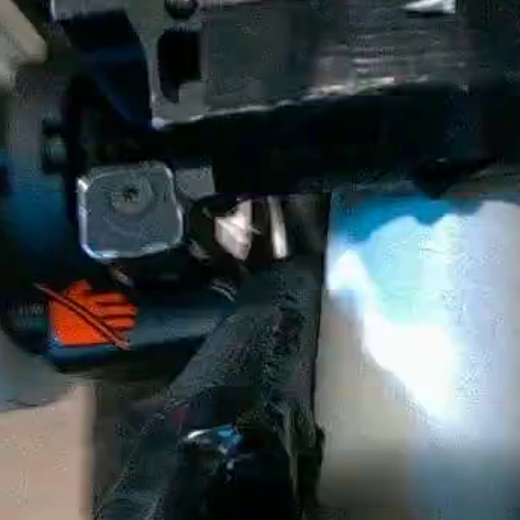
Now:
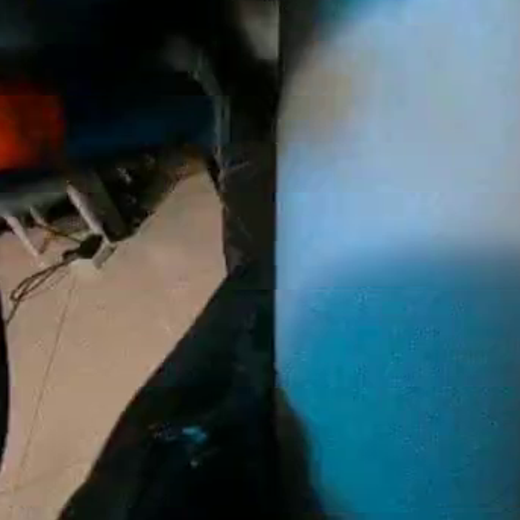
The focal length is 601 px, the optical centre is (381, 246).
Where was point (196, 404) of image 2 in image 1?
on the gripper
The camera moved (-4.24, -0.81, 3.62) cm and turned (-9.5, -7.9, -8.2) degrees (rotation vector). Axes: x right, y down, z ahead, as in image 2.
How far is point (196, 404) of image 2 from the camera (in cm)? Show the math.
Match in image 1: it moves with the camera, so can't triangulate
Depth by eye ~ 6.7 cm
